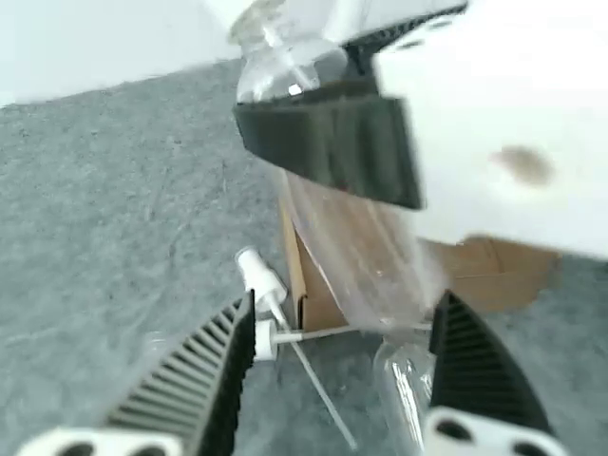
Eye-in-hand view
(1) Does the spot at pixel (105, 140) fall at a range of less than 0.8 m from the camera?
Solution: yes
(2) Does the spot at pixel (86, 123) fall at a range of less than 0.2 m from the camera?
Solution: no
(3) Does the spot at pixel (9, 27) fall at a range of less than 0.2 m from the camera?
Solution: no
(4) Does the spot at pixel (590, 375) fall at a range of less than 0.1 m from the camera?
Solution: no
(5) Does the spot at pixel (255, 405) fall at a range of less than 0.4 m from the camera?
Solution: yes
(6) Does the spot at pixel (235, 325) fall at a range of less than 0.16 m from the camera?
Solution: yes
